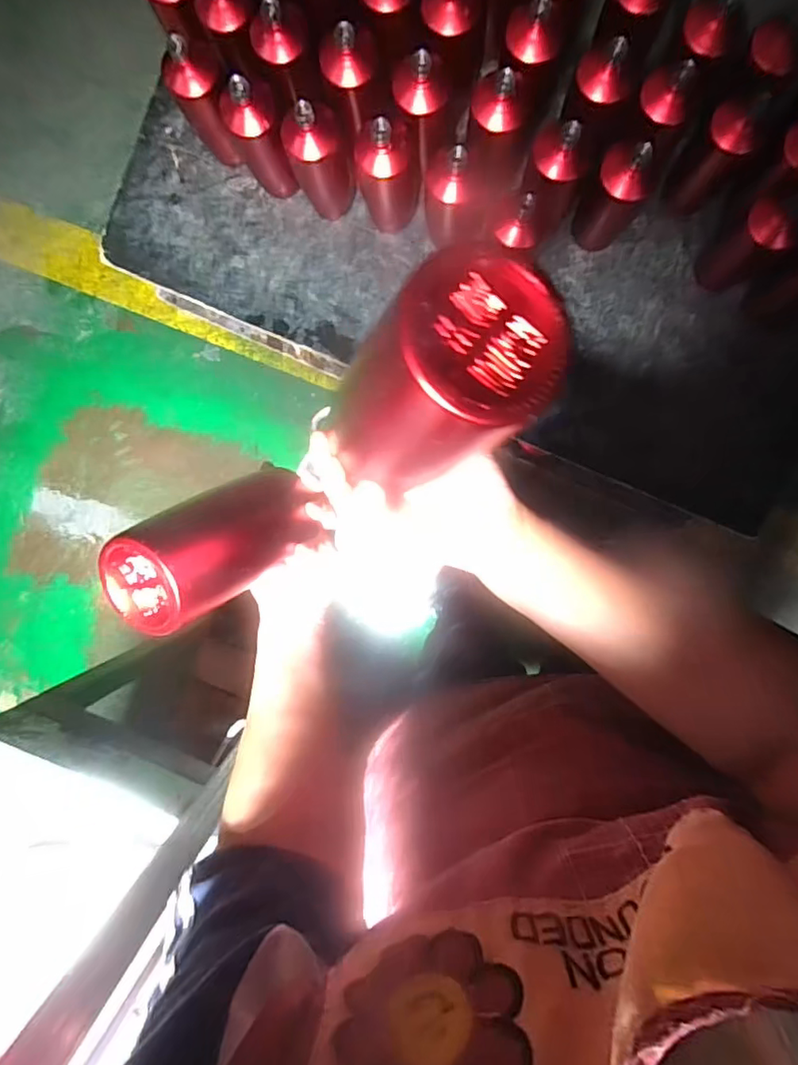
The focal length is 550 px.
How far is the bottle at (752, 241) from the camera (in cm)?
78.9
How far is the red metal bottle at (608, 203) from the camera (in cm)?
79.0
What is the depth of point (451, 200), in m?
0.76
